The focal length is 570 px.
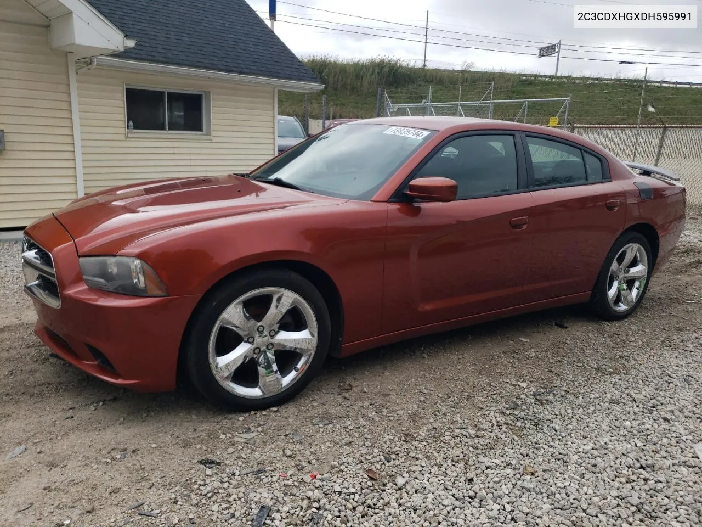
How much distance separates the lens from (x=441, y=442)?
110 inches

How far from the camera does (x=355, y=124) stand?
13.8ft

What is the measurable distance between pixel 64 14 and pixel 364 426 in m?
6.95

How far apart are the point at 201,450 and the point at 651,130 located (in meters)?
14.1

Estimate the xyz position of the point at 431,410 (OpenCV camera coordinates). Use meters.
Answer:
(0.44, 0.80, 3.12)

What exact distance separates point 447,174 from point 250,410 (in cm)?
188

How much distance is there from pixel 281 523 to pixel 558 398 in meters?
1.86

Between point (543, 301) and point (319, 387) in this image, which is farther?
point (543, 301)

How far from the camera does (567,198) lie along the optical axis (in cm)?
411

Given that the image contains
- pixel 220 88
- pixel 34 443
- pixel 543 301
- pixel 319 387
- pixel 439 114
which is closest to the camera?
pixel 34 443

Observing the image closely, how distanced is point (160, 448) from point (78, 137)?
22.4ft

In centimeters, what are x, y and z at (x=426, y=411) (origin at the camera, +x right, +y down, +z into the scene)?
(41, 81, 310)

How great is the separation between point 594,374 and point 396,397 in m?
1.39

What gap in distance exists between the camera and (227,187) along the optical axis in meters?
3.62

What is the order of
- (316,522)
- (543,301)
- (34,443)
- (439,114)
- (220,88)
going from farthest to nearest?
(439,114)
(220,88)
(543,301)
(34,443)
(316,522)

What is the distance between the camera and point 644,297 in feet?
17.8

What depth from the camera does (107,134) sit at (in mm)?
9219

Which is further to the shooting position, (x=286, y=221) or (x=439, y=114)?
(x=439, y=114)

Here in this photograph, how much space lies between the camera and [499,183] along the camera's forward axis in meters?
3.88

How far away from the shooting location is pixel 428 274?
3482 millimetres

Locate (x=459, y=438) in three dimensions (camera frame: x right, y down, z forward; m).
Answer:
(0.54, 0.87, 2.85)

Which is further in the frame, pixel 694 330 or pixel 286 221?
pixel 694 330

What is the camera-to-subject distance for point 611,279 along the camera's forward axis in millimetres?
4637
